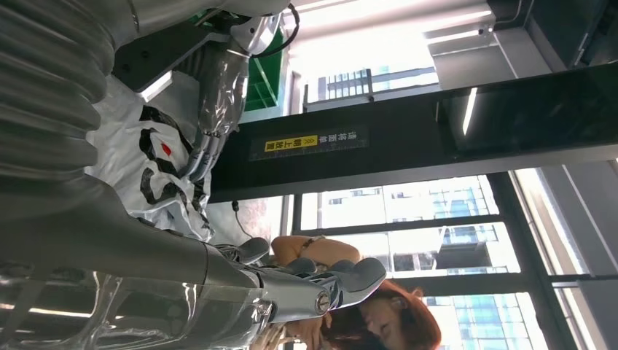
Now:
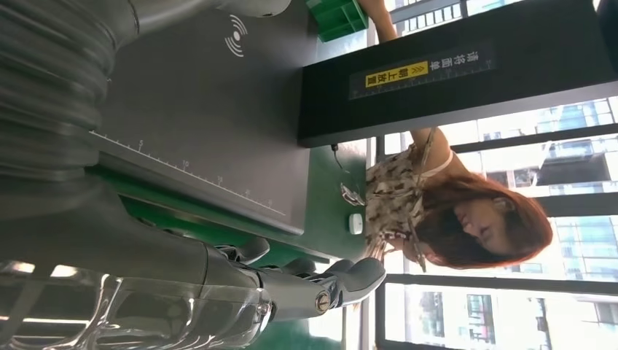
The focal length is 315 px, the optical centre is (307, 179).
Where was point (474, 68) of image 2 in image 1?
[352, 145]
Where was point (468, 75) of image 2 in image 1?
[348, 149]
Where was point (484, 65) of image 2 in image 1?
[359, 143]
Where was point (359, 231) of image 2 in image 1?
hidden
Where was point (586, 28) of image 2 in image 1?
[428, 124]
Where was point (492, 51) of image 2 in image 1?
[366, 132]
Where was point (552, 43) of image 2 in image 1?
[407, 131]
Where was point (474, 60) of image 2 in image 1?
[353, 138]
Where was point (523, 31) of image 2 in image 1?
[388, 121]
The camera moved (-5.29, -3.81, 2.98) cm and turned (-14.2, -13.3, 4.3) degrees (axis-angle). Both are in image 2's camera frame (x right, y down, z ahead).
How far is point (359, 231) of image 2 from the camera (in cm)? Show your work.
Match in image 1: hidden, so can't triangulate
Estimated depth ≈ 83.5 cm
